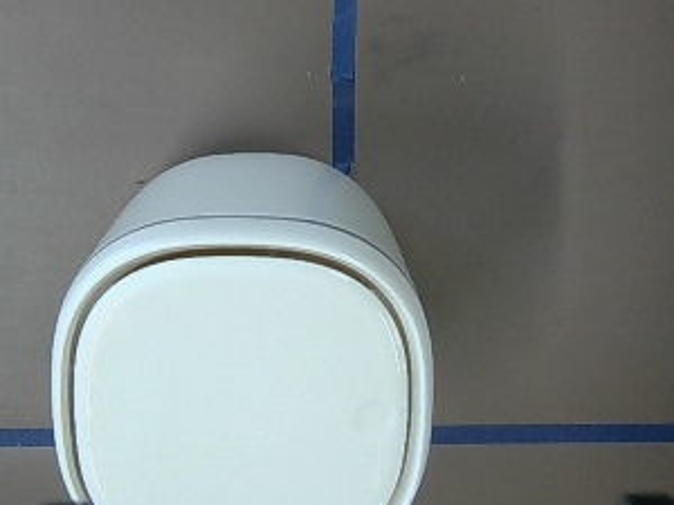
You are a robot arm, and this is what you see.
point (57, 14) distance from viewpoint (mm) = 444
camera-to-point (513, 362) distance (mm) = 507
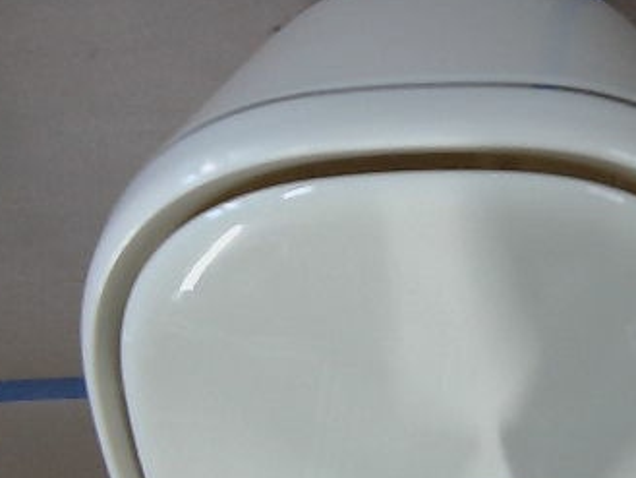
point (165, 221) distance from viewpoint (mm) = 149
camera-to-point (242, 142) distance (mm) = 141
